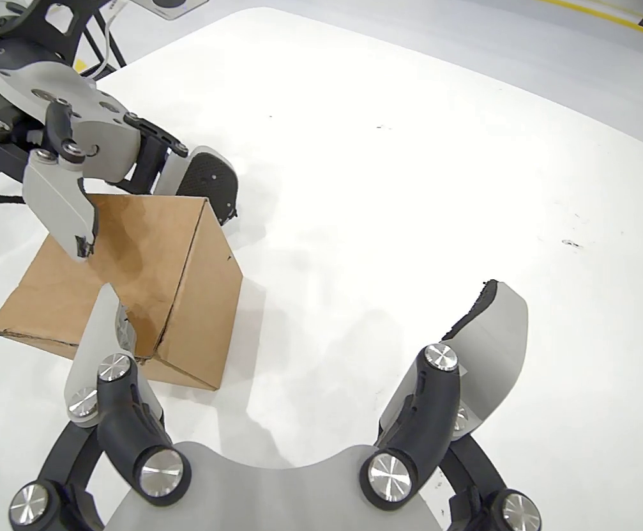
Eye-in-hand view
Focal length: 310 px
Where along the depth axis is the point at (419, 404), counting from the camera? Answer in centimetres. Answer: Around 7.2 cm.
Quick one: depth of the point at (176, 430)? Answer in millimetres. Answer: About 172 mm.
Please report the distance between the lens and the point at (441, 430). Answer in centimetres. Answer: Around 6.8 cm.
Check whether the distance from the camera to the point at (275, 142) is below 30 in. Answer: Yes.
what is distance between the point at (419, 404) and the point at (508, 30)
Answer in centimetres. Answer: About 197.7 cm.
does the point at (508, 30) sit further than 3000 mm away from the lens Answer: No.
